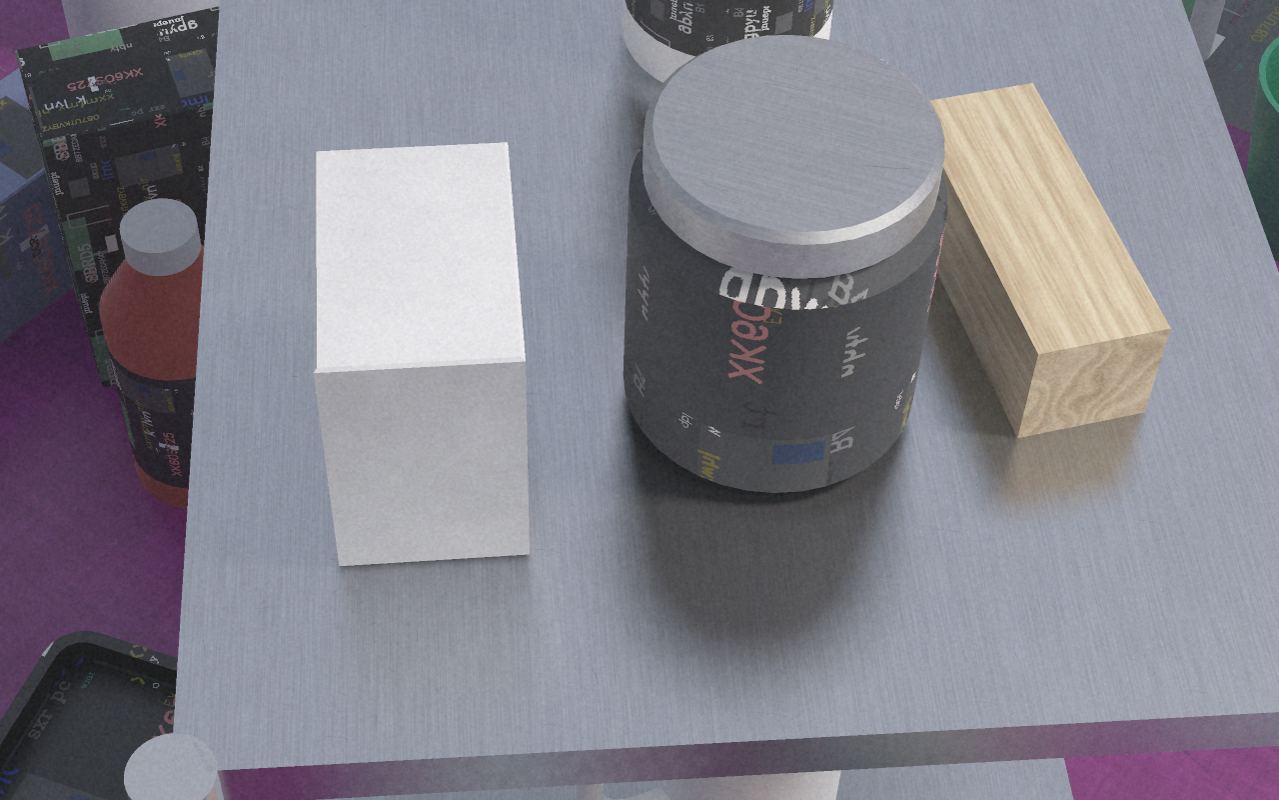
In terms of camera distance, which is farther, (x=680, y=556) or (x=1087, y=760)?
(x=1087, y=760)

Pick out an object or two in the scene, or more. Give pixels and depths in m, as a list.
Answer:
- jar [781,261]: 0.500 m

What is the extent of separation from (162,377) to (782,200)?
0.460 meters

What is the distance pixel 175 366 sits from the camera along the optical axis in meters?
0.895

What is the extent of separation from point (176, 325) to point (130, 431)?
80mm

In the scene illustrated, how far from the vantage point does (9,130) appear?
1007 mm

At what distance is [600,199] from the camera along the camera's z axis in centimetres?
63.3

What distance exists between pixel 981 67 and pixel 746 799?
0.282 metres

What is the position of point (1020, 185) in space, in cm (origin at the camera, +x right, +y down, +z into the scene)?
(10.1, -5.7, 59.3)

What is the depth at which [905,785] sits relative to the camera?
872 mm

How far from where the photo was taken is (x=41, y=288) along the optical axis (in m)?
1.030

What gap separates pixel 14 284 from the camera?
1.013 meters

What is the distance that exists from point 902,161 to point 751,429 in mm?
77

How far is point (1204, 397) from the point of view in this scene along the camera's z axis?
0.591 metres

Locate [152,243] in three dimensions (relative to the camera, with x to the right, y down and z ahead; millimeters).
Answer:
(-190, -61, 870)

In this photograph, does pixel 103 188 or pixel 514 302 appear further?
pixel 103 188

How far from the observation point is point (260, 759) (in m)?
0.514

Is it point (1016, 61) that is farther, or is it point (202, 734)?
point (1016, 61)
